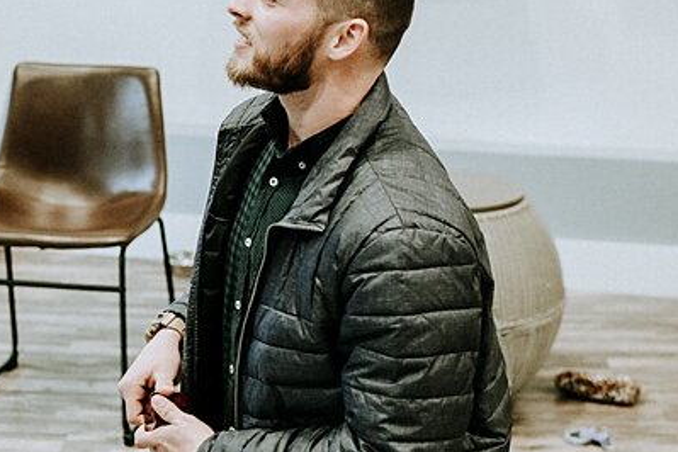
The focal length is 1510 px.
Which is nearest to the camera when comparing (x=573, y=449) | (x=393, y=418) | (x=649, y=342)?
(x=393, y=418)

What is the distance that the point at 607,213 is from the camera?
15.4 feet

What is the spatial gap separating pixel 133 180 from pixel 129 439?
71 centimetres

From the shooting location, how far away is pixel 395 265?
5.45 ft

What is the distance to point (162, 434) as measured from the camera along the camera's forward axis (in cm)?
180

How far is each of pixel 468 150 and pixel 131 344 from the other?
125 centimetres

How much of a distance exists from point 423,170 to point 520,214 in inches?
72.6

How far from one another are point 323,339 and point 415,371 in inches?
4.9

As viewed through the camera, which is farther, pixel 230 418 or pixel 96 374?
pixel 96 374

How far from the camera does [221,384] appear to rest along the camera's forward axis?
1.93m

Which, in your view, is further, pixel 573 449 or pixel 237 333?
pixel 573 449

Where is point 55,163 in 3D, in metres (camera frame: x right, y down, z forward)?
(-0.73, -0.16, 3.83)

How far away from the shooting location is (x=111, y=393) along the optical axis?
12.3 feet

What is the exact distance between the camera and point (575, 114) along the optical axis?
4744mm

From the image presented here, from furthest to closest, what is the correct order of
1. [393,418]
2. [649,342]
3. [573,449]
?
1. [649,342]
2. [573,449]
3. [393,418]

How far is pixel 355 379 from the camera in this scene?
168 cm

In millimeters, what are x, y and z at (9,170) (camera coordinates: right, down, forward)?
(-843, -141, 3820)

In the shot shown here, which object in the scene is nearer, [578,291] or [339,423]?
[339,423]

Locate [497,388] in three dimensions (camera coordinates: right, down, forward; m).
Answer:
(0.19, 0.19, 1.81)

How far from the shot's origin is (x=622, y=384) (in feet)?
12.4

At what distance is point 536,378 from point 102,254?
164 centimetres

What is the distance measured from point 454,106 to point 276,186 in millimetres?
2984

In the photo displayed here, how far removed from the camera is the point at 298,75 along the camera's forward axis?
70.3 inches
